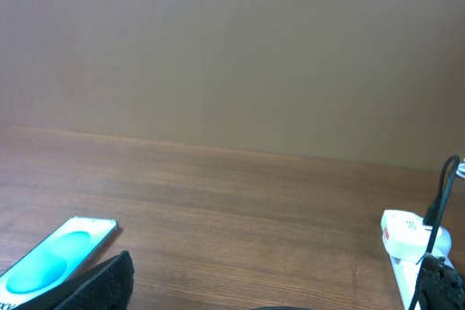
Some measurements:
Along the tool axis, the phone at (x=57, y=257) sits beyond the tool tip by 0.177 meters.
Measured left/right from the fingertips, the phone at (x=57, y=257) sits 0.243 meters to the left.
